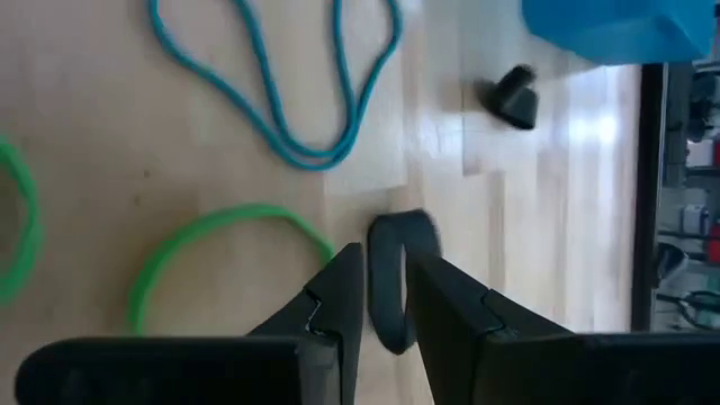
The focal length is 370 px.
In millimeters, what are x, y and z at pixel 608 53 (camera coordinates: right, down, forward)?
(184, -108, 267)

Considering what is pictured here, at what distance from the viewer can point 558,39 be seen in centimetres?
23.7

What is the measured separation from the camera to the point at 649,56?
0.27 meters

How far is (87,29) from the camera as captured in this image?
3.27 inches

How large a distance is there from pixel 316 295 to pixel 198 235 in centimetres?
4.9

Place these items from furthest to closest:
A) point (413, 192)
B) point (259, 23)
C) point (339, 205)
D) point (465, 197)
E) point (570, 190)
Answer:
point (570, 190), point (465, 197), point (413, 192), point (339, 205), point (259, 23)

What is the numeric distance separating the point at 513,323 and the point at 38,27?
0.11m

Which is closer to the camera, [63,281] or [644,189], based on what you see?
[63,281]

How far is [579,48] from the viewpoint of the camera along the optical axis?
259 mm

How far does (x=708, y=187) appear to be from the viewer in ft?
8.11

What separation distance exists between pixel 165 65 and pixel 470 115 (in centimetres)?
14.4

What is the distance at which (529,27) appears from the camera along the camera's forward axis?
222 millimetres

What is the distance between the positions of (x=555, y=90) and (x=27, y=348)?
0.974ft

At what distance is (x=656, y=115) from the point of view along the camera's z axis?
405 millimetres

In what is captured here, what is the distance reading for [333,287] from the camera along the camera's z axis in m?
0.07

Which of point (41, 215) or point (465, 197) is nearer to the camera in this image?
point (41, 215)

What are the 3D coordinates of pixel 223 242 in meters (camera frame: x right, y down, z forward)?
(-0.040, 0.013, 0.107)
